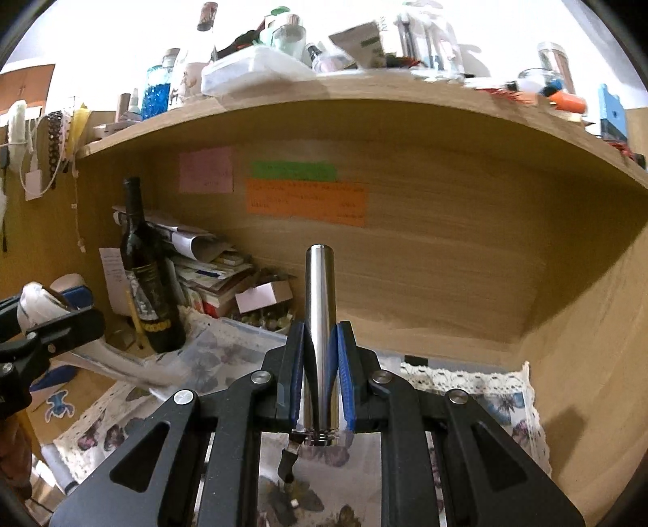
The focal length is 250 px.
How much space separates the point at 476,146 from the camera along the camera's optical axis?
0.213 m

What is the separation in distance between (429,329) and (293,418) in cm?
38.1

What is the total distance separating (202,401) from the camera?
67 mm

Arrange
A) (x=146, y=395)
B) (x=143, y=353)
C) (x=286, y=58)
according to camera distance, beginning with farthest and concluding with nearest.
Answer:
1. (x=143, y=353)
2. (x=146, y=395)
3. (x=286, y=58)

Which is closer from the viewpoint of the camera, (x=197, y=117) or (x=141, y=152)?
(x=197, y=117)

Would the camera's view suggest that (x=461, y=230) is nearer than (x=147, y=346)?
Yes

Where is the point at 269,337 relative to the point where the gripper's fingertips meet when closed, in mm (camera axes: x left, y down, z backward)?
(66, 54, -194)

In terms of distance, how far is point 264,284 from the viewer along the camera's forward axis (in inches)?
14.87

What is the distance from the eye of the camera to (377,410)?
68 millimetres

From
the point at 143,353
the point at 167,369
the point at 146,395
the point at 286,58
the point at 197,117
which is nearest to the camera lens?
the point at 286,58

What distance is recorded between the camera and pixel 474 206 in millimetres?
297

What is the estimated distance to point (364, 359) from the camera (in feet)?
0.298

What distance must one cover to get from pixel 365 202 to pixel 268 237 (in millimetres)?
176

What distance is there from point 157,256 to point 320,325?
1.064ft

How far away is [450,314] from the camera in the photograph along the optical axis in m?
0.367

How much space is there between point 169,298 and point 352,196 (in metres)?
0.329

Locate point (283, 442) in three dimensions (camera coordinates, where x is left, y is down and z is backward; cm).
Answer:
(4.0, 20.0, -23.7)

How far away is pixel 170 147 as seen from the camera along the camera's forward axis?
38.0 centimetres

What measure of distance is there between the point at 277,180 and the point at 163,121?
22.8 centimetres

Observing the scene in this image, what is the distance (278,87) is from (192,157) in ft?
1.223

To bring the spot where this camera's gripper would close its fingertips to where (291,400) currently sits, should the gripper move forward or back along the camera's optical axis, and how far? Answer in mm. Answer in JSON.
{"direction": "back", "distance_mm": 59}

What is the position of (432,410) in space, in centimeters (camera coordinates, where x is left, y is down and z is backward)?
(-3.6, 4.4, -6.4)

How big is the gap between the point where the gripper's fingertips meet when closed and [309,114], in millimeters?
166

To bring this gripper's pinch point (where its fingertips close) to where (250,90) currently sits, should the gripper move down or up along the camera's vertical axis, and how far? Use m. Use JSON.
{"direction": "up", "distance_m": 0.158}

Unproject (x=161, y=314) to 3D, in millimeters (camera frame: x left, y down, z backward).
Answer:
(246, 72, -336)

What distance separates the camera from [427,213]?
0.326m

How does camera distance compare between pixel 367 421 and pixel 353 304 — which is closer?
pixel 367 421
